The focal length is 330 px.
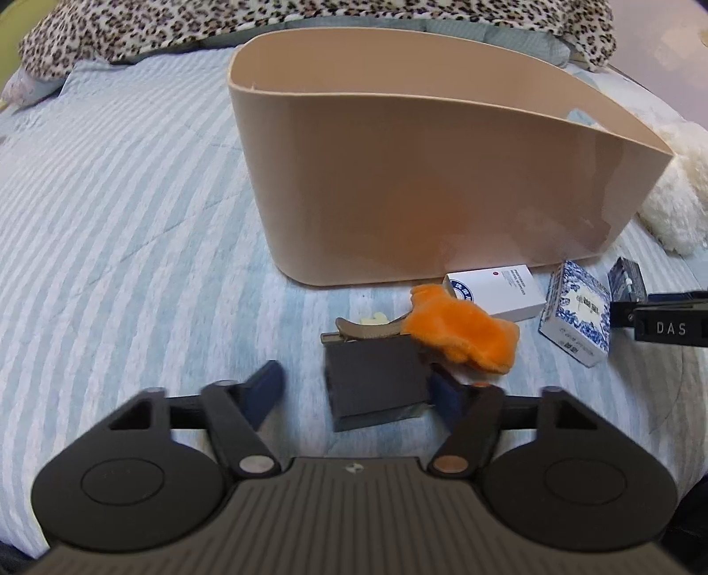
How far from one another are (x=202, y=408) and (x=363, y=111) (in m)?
0.10

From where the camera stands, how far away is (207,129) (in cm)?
28.7

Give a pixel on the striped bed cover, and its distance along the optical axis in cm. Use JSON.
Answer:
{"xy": [125, 199], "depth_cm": 21.7}

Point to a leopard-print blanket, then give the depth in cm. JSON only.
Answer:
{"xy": [308, 12], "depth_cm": 47.4}

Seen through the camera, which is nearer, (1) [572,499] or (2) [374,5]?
(1) [572,499]

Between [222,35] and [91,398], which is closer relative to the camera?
[91,398]

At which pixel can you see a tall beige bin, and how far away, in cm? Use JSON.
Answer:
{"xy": [433, 185], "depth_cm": 12.8}

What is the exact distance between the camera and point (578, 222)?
164 millimetres

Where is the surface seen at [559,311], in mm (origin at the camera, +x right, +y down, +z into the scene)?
(115, 13, 161)

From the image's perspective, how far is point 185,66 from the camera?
0.45 metres

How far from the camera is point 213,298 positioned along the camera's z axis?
0.567 feet

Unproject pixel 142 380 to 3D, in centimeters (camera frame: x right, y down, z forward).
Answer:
(-10.9, 4.7, 13.9)

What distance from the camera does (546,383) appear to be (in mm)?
159

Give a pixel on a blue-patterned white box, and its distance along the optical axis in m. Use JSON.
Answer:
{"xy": [575, 320], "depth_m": 0.157}

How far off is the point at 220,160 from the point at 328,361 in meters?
0.21

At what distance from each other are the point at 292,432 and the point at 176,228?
0.16m

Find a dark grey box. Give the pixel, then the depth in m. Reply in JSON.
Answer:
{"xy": [376, 382], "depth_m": 0.124}

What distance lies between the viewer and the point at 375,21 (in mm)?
504

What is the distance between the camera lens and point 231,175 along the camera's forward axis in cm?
24.1

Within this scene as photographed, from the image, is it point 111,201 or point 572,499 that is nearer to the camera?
point 572,499

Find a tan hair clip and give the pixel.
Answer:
(367, 329)

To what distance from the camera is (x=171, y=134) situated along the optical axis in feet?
0.92

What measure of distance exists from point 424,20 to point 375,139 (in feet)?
2.21
